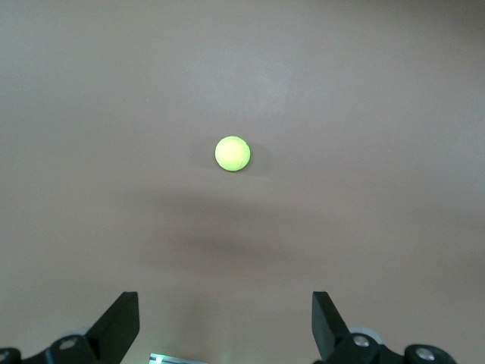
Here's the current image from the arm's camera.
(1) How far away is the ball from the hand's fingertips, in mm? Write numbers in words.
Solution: four hundred one millimetres
